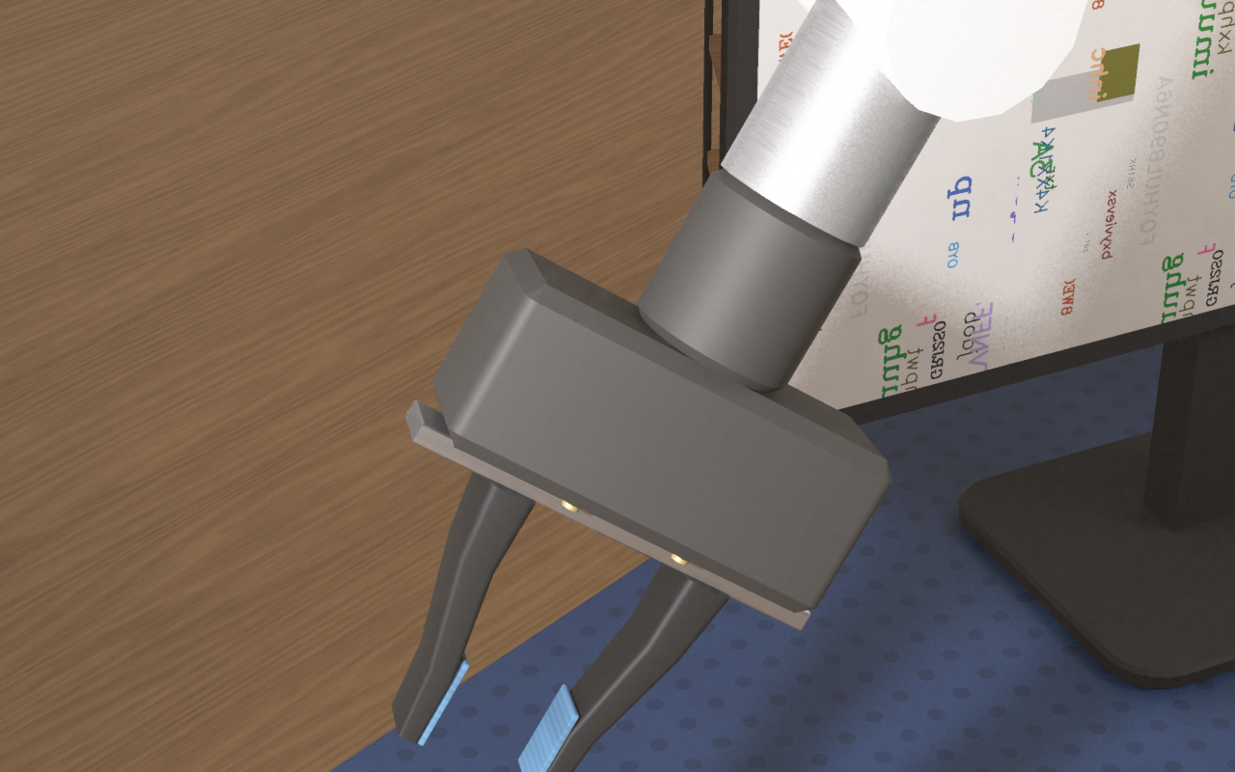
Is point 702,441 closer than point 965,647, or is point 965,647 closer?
point 702,441

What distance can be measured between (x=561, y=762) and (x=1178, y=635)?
51.8 cm

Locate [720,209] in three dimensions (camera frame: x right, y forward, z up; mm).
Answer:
(27, 647, 45)

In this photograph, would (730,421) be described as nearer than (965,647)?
Yes

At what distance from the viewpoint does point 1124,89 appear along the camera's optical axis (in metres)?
1.034

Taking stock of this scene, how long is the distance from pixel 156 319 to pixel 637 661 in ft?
8.658

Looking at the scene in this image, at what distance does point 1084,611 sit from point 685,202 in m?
2.396

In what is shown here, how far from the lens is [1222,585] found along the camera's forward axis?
1162 mm

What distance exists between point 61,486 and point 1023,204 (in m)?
2.059

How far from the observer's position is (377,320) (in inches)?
127.52

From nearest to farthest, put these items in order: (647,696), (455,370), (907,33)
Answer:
(907,33) < (455,370) < (647,696)

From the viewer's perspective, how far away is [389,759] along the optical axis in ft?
3.531

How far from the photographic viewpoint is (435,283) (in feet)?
10.896

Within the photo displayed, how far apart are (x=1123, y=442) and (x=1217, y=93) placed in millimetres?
256

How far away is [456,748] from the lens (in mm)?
1082

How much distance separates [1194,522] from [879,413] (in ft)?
0.727

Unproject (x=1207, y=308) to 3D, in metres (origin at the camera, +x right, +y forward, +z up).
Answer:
(0.264, 1.119, 0.035)

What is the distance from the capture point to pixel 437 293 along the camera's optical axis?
329.7 cm

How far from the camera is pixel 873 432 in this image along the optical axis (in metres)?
1.291

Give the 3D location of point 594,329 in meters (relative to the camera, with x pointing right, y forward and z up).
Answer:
(-0.006, 0.638, 0.014)

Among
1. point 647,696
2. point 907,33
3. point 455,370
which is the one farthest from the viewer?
point 647,696

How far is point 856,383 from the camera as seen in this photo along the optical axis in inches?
41.35

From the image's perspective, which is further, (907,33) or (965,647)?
(965,647)
